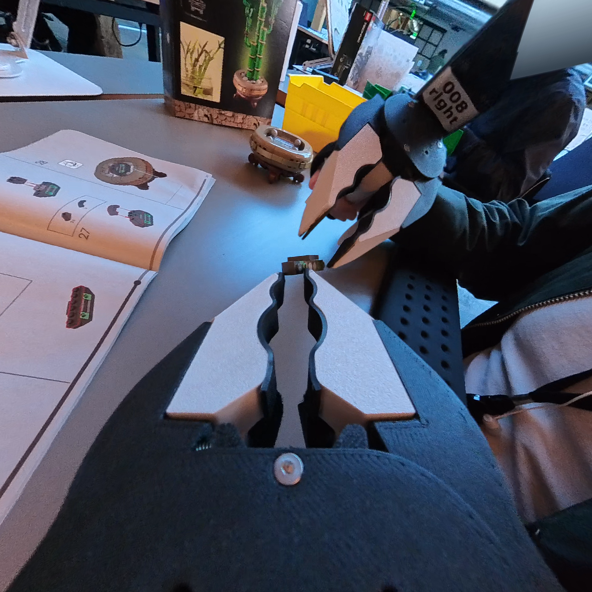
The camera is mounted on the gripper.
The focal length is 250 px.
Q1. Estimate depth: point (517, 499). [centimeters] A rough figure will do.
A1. 20 cm

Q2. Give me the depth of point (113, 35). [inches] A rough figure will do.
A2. 80 in

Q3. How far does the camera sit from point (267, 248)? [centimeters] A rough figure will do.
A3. 29 cm

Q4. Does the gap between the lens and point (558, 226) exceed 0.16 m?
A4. yep

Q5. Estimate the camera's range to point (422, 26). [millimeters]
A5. 4814 mm

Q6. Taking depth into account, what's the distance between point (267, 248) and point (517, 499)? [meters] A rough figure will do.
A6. 0.31 m

